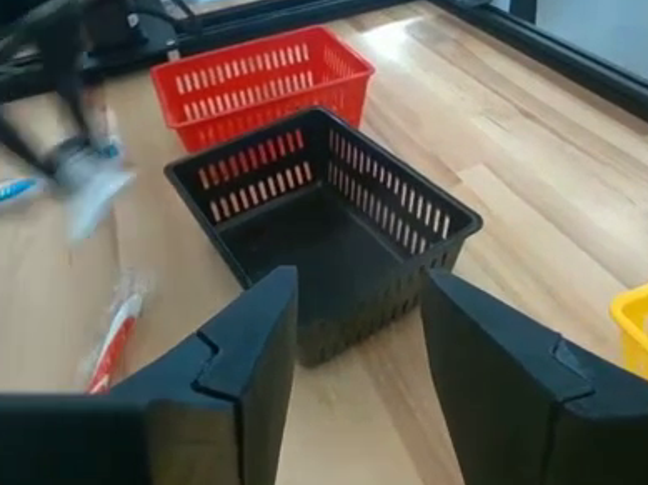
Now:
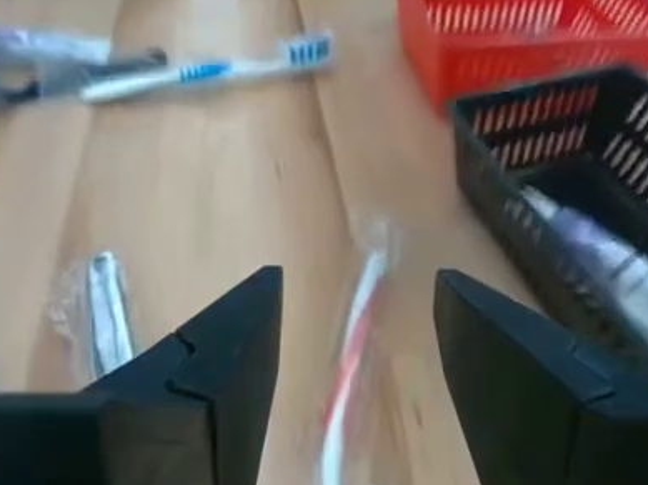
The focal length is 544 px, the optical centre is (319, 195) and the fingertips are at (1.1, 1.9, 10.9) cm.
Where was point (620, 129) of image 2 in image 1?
[329, 157]
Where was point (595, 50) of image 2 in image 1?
[299, 103]
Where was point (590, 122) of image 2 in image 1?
[308, 157]
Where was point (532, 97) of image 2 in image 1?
[244, 149]
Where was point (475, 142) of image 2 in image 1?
[189, 197]
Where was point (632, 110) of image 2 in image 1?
[329, 141]
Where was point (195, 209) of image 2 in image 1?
out of view
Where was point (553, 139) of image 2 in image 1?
[284, 176]
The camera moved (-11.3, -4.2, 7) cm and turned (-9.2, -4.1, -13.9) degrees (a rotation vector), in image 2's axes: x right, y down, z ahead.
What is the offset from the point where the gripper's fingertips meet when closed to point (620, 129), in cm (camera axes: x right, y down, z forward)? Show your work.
Same point in image 1: (329, 157)
Lens distortion: small
With the camera's turn undone = (329, 157) rotated by (9.2, 4.1, 13.9) degrees = (388, 76)
Disparity in x = 388 - 620 = -232 px
Pixels from centre = 388 - 319 = 69 px
Depth = (focal length · move right - pixels from centre · move ahead) / disparity = (544 · (-11.3) - 69 · 7) / (-232) = (-6147.2 - 483) / (-232) = -6630.2 / (-232) = 28.6 cm
Right of the camera ≈ 16.0 cm
Down from the camera ≈ -3.5 cm
From the fingertips = (right, down, depth) - fingertips = (16.0, -3.5, 28.6) - (1.1, 1.9, 10.9) = (14.9, -5.4, 17.7) cm
Between the fingers? no
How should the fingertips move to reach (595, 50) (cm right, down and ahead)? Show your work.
Same point in image 1: (299, 103)
Lens distortion: small
With the camera's turn undone = (299, 103) rotated by (9.2, 4.1, 13.9) degrees = (372, 13)
Disparity in x = 372 - 595 = -223 px
Pixels from centre = 372 - 319 = 53 px
Depth = (focal length · move right - pixels from centre · move ahead) / disparity = (544 · (-11.3) - 53 · 7) / (-223) = (-6147.2 - 371) / (-223) = -6518.2 / (-223) = 29.2 cm
Right of the camera ≈ 15.0 cm
Down from the camera ≈ -7.8 cm
From the fingertips = (right, down, depth) - fingertips = (15.0, -7.8, 29.2) - (1.1, 1.9, 10.9) = (13.9, -9.7, 18.3) cm
Between the fingers? no
